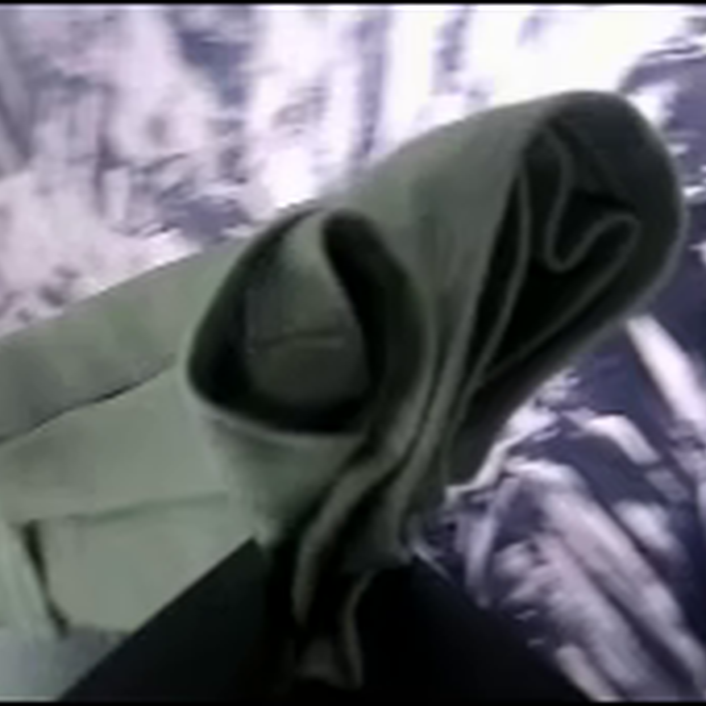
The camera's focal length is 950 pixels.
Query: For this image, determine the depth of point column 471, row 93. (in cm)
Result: 24.6
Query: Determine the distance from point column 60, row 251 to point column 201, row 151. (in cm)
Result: 12.4
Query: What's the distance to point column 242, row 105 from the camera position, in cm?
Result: 30.9
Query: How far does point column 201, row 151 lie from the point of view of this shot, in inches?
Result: 13.1
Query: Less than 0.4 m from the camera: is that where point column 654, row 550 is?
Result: Yep
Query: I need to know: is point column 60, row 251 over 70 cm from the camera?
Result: Nope
